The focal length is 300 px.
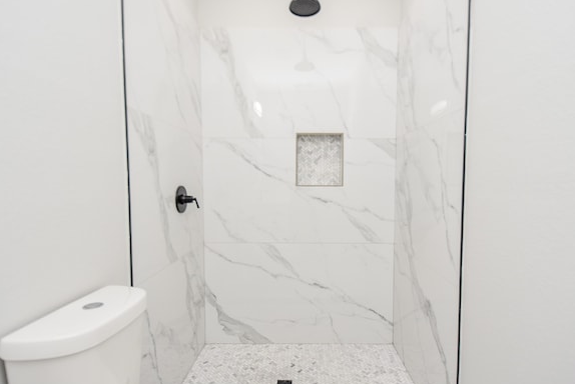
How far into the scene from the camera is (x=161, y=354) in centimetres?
139

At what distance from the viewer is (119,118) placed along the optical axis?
1.12m

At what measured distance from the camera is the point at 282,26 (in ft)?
6.26

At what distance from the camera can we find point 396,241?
1.89 metres

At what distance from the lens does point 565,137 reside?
667 millimetres

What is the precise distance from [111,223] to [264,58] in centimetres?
135

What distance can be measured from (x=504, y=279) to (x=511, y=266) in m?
0.05

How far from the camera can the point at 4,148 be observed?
674mm

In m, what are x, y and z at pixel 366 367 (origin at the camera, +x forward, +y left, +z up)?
(1.73, -0.46, -1.02)

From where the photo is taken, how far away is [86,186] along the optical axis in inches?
37.1

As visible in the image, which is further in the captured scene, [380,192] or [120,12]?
[380,192]

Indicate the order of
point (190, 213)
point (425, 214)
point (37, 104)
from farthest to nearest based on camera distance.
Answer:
point (190, 213) → point (425, 214) → point (37, 104)

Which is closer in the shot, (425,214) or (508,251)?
(508,251)

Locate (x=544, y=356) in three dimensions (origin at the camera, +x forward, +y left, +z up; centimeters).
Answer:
(72, -64, -41)

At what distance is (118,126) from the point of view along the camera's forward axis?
1.11 meters

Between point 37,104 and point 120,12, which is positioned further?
point 120,12

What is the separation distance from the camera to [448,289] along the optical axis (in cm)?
120

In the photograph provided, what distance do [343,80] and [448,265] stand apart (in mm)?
1249

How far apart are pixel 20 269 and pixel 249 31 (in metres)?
1.72

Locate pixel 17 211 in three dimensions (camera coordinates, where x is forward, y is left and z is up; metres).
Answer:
(0.70, 0.60, -0.04)

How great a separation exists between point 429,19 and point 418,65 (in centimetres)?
21

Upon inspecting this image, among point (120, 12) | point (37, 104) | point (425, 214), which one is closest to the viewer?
point (37, 104)

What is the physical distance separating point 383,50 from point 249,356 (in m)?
2.06
